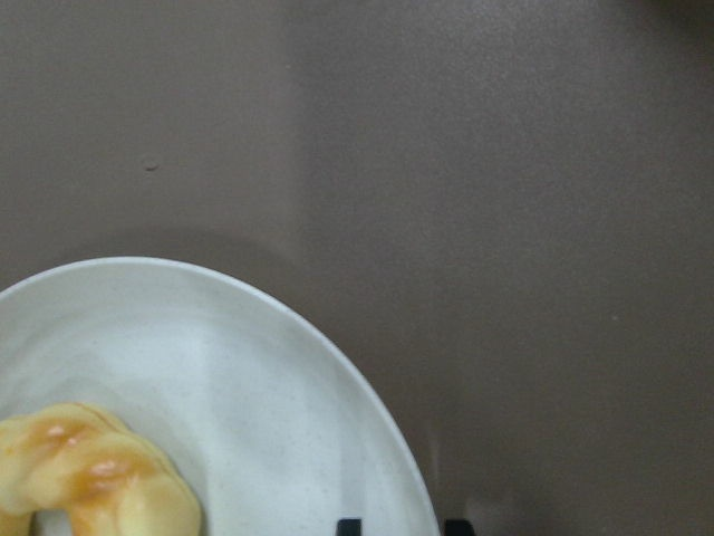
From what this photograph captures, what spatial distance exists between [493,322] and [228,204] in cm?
10.0

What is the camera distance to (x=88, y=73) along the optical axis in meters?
0.196

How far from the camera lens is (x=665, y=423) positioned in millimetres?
153

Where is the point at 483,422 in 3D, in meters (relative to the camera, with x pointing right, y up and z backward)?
(0.040, -0.050, -0.165)

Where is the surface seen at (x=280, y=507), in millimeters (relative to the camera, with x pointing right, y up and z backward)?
(-26, -80, -171)

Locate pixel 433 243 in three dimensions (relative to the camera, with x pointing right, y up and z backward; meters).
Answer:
(0.025, 0.007, -0.169)

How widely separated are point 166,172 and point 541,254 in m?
0.134

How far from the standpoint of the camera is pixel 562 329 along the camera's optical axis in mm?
160

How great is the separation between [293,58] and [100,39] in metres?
0.078

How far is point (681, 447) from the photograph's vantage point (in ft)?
0.499

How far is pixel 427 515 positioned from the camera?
149 mm

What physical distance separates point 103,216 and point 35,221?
0.030 m

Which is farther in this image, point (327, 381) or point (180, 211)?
point (180, 211)

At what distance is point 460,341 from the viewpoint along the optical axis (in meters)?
0.166

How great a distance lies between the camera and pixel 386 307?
0.172 meters

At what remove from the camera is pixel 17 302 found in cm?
17.5

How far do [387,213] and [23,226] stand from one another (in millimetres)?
144

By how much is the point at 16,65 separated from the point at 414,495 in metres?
0.218

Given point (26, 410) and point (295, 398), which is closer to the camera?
point (295, 398)

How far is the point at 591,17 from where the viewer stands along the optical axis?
160 mm

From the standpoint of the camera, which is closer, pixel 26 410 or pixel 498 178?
pixel 498 178
